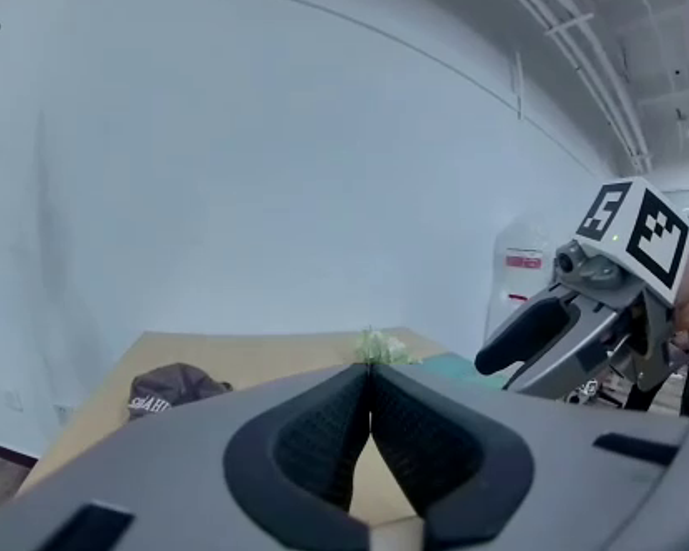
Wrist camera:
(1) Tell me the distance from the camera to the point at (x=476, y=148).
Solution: The depth is 139.5 centimetres.
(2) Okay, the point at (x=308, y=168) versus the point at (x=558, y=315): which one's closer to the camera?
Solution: Going with the point at (x=558, y=315).
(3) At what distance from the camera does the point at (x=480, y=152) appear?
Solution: It's roughly 141.2 centimetres from the lens.
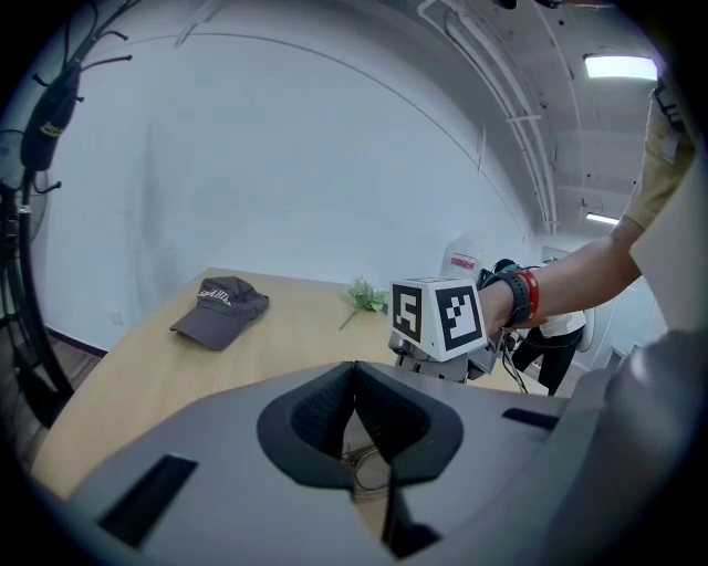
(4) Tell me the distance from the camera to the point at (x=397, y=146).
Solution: The depth is 105.7 centimetres.
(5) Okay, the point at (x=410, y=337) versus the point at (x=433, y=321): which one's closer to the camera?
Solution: Going with the point at (x=433, y=321).
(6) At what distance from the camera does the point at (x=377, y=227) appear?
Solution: It's roughly 115.6 centimetres from the lens.
